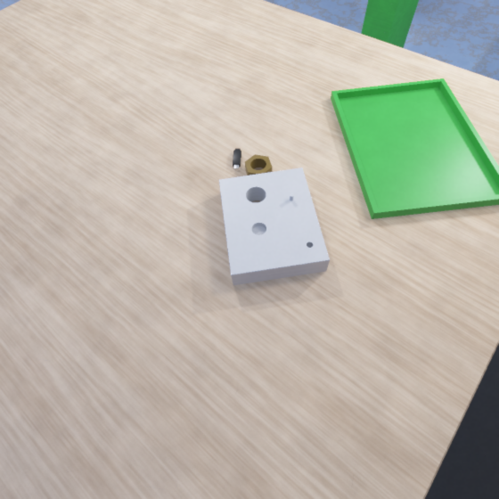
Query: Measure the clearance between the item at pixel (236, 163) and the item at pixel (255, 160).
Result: 1 centimetre
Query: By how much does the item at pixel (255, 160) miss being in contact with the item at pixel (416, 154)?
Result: 13 centimetres
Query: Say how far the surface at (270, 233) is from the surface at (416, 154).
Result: 29 centimetres
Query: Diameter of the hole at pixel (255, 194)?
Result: 3 centimetres
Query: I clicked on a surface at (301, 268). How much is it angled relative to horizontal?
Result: 89°
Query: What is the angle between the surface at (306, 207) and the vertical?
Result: 90°
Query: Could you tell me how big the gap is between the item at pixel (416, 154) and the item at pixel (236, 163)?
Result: 17 centimetres
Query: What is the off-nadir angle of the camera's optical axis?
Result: 30°
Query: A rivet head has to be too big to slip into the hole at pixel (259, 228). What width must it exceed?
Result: 2 centimetres
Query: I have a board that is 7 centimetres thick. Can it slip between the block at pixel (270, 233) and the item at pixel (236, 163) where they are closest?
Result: No
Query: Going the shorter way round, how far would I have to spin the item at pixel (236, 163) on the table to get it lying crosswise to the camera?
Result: 88°
